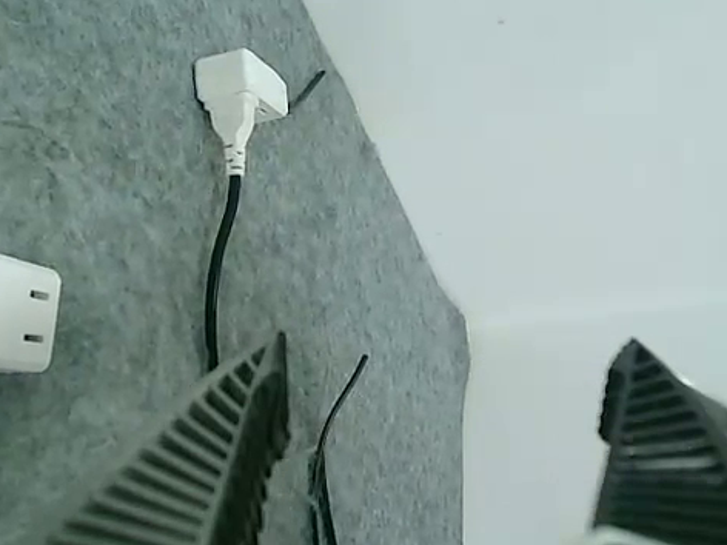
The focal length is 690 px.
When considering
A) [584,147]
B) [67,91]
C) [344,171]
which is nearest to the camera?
[67,91]

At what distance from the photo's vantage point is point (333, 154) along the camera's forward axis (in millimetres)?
490

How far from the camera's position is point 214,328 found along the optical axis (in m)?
0.31

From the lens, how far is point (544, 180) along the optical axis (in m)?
0.60

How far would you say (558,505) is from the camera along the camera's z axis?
2.298ft

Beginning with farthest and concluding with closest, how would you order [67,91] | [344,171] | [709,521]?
[344,171], [67,91], [709,521]

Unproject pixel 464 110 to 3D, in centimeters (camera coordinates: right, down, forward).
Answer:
(8.0, -12.8, 54.3)

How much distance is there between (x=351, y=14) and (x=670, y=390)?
1.411ft

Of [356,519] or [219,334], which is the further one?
[356,519]

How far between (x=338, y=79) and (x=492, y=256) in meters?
0.27

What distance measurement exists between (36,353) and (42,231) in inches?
1.88

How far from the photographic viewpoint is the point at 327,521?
0.40 metres

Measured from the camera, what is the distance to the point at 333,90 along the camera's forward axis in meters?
0.51

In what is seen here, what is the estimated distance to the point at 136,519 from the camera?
0.08 metres

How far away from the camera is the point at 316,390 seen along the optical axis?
16.20 inches

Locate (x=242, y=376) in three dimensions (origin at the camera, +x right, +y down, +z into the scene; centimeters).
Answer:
(-1.9, 1.6, 10.8)

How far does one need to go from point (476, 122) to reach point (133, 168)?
0.34 m

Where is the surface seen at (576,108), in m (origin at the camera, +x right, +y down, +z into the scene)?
(0.164, -0.126, 0.530)

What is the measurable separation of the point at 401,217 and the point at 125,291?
0.41m

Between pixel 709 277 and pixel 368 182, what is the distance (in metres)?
0.38

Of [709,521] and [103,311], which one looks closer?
[709,521]

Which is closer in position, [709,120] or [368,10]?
[368,10]

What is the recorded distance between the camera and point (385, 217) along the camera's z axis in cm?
59.2
